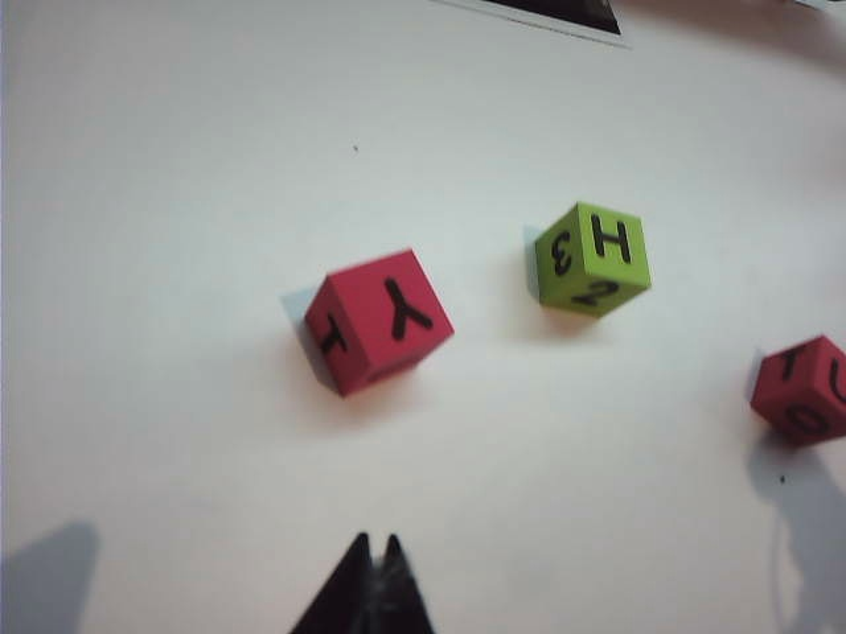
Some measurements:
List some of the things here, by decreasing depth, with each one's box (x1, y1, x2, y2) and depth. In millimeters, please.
- red letter cube: [751, 335, 846, 445]; 409 mm
- green letter cube: [535, 202, 650, 317]; 364 mm
- red letter cube: [305, 250, 453, 395]; 284 mm

